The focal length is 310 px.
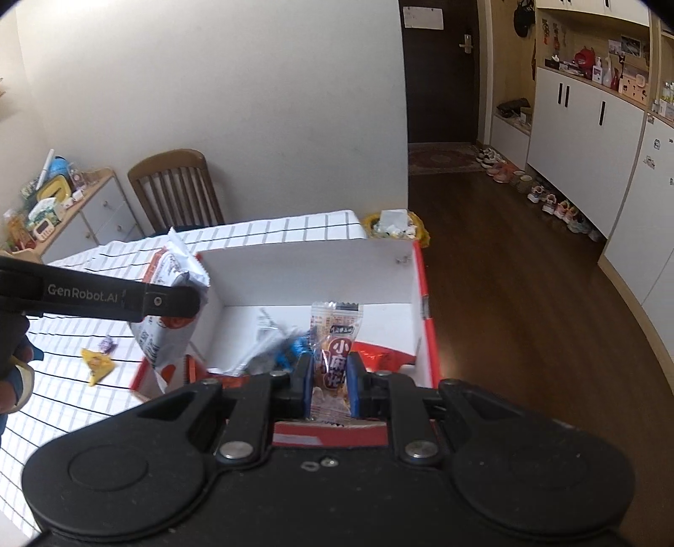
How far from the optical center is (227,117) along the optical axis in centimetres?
99.5

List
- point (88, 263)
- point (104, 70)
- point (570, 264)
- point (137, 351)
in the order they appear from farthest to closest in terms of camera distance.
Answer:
point (570, 264) → point (104, 70) → point (88, 263) → point (137, 351)

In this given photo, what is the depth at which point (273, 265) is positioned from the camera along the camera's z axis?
376mm

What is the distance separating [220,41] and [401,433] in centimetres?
120.1

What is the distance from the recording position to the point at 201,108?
0.95 metres

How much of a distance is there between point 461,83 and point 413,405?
2.94 meters

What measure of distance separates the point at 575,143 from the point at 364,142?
1341mm

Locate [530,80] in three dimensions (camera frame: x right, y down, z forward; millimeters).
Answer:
(1634, -1690, 1762)

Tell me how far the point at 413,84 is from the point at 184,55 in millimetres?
2011

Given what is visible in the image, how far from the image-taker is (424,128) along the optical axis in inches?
95.64

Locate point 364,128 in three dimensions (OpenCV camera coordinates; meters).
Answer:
(0.126, -0.594, 1.063)

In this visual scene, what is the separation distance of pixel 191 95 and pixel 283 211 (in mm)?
627

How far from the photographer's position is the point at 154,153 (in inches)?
41.34

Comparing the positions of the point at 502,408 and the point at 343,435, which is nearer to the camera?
the point at 502,408

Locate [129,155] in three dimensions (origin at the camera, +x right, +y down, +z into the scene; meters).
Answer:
(-0.844, -0.550, 1.035)

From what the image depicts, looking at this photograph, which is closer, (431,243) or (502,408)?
(502,408)

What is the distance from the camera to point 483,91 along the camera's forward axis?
2.09 metres

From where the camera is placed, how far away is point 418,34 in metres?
1.84

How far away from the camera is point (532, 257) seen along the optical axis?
56.53 inches

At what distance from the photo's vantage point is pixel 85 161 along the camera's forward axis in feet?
3.28

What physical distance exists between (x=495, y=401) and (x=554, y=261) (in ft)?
5.81

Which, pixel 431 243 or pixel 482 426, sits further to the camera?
pixel 431 243

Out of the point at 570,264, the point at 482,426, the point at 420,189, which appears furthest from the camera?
the point at 420,189
